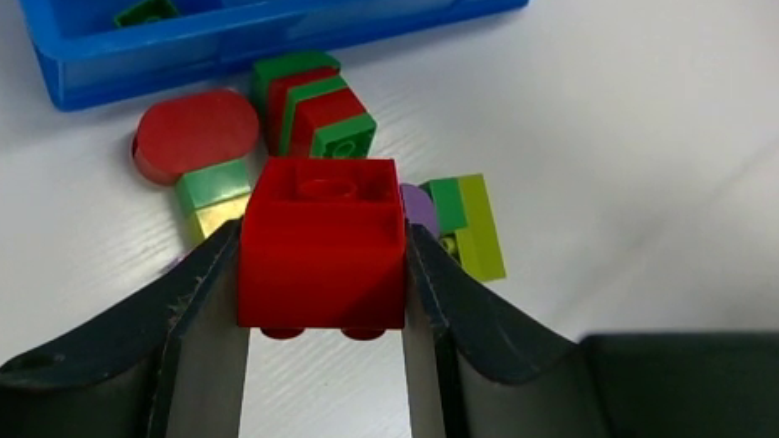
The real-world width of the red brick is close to 3 centimeters.
